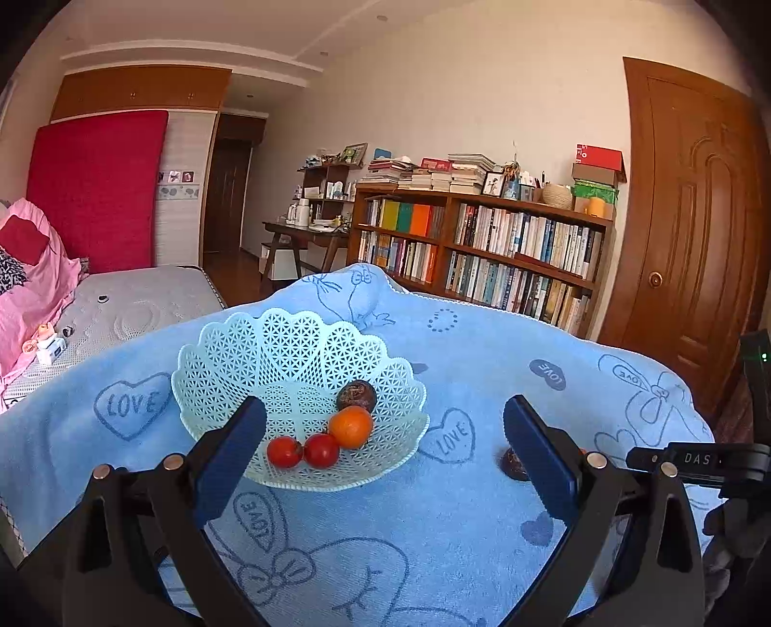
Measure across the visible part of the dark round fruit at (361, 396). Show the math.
True span ≈ 3.6 cm
Edge pixels: (338, 393), (376, 398)
Apparent span = √((376 - 338)² + (398 - 393)²) = 38 px
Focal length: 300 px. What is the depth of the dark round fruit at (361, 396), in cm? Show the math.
Distance = focal length × true span / apparent span = 300 × 3.6 / 38 = 28.4 cm
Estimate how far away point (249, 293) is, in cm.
277.4
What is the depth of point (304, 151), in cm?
306.3
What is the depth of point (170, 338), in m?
0.248
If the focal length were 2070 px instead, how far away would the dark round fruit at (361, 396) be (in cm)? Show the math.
Distance = focal length × true span / apparent span = 2070 × 3.6 / 38 = 196.1 cm
